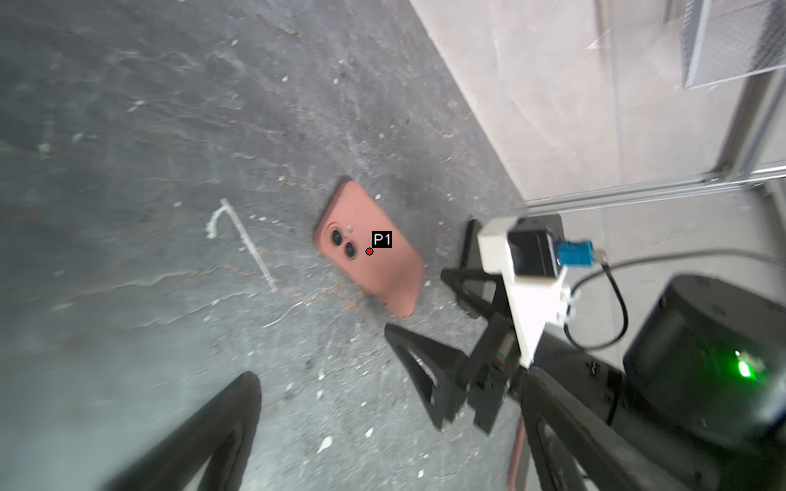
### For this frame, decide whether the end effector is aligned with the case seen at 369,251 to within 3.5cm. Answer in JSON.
{"answer": false}

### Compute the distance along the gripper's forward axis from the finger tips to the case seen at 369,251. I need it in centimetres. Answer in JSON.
{"answer_cm": 17.9}

